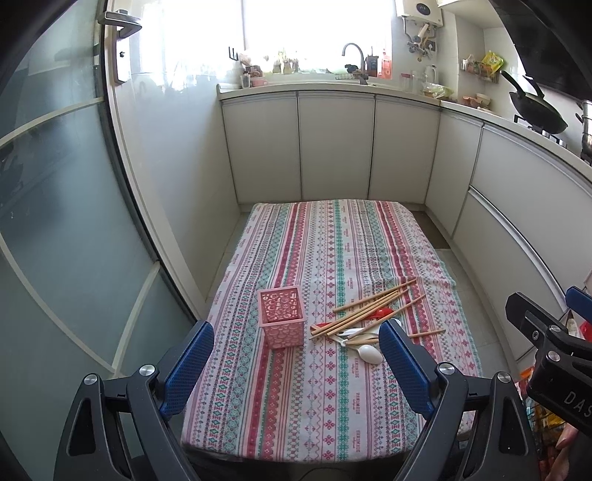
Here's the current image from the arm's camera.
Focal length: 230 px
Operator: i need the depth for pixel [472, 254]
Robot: approximately 847 millimetres
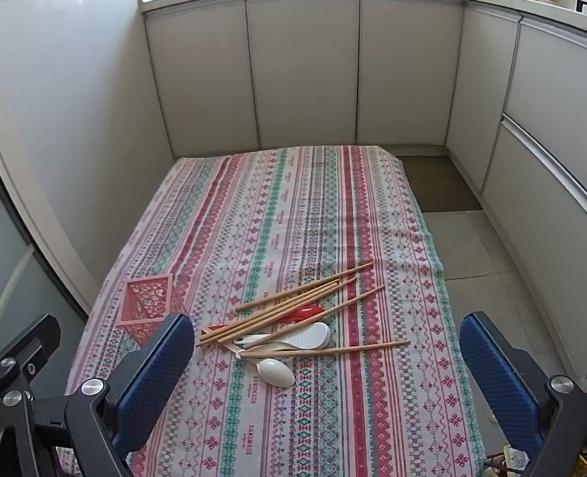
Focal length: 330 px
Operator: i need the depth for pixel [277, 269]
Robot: approximately 565 millimetres
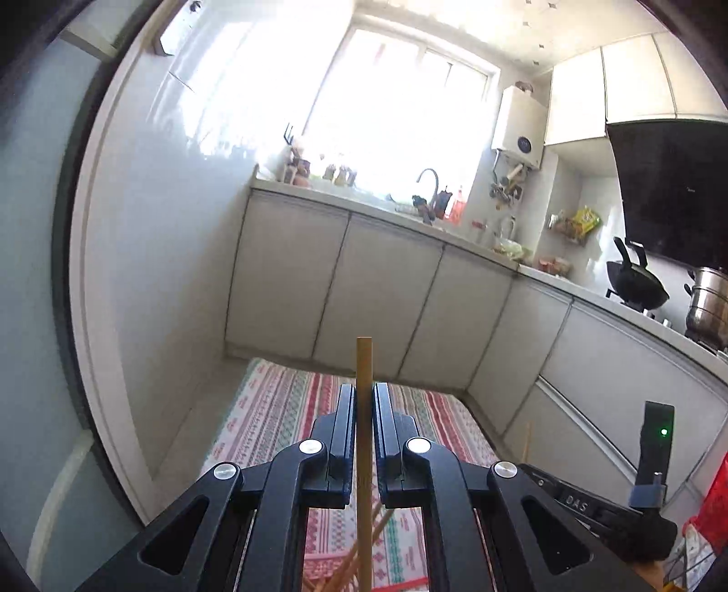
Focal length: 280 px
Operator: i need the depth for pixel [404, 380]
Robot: approximately 1302 millimetres
